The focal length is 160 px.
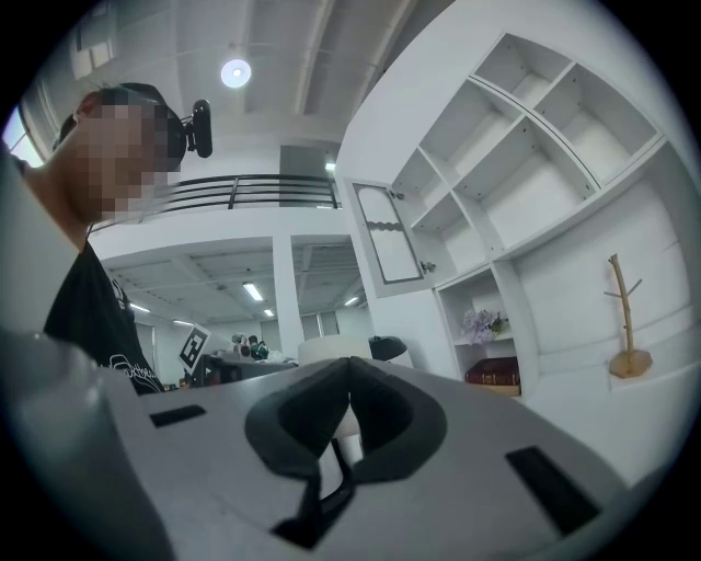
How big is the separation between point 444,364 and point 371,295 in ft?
3.303

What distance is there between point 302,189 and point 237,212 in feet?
3.899

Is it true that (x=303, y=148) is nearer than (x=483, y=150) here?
No

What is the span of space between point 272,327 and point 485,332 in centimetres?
565.9

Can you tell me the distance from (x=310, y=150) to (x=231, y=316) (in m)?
5.054

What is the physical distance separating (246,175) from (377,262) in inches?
111.52

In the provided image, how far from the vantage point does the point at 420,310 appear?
112.3cm

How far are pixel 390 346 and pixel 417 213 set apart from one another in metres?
0.816

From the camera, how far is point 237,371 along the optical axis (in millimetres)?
164

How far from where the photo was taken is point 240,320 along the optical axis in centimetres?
469.7

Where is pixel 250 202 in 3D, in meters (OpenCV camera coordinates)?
(-1.482, -1.128, 2.096)

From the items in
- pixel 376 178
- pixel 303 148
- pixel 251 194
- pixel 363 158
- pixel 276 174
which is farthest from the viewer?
pixel 303 148

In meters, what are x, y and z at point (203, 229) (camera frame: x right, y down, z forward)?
(-1.710, -0.569, 1.501)

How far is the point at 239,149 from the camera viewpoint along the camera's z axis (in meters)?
2.376

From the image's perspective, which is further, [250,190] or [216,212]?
[250,190]

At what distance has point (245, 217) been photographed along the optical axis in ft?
5.639

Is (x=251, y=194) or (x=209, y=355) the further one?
(x=251, y=194)

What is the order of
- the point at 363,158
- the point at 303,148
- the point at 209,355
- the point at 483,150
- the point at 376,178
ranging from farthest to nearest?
1. the point at 303,148
2. the point at 363,158
3. the point at 376,178
4. the point at 483,150
5. the point at 209,355

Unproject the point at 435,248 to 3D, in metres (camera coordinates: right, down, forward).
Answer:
(0.444, -0.160, 0.808)

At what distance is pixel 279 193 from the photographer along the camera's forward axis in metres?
2.310

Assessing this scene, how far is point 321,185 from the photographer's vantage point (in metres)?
2.598

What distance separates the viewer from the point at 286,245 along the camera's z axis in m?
1.767

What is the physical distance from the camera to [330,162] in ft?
10.511
